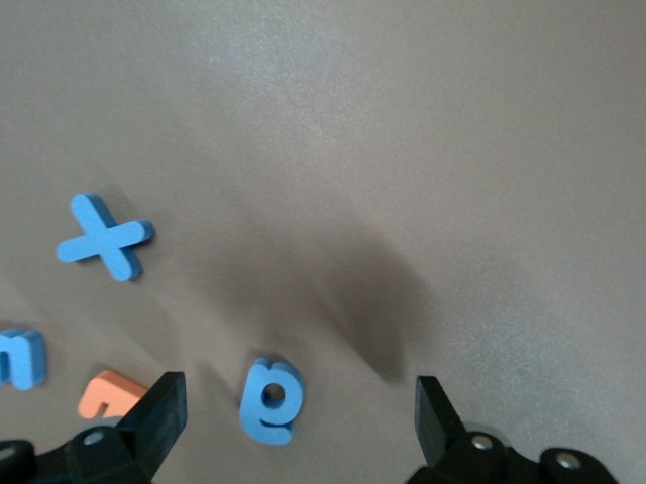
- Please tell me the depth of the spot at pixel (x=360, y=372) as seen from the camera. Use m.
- 0.164 m
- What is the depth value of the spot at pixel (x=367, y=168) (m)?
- 0.151 m
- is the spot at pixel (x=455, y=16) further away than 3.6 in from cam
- Yes
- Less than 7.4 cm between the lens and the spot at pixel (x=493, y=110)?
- No
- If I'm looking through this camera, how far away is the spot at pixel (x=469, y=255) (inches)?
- 6.1 in
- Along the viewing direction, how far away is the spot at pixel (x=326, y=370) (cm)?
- 16.4 cm
